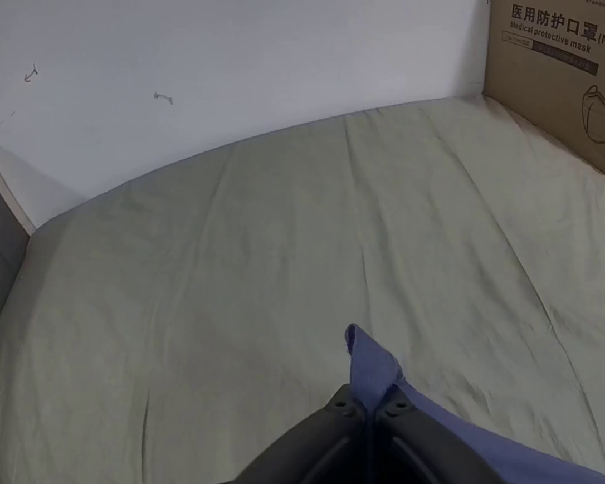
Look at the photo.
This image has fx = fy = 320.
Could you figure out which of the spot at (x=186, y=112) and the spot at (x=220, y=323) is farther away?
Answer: The spot at (x=186, y=112)
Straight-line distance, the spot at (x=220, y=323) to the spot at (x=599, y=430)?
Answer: Approx. 0.462 m
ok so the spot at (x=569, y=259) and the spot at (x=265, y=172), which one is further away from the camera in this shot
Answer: The spot at (x=265, y=172)
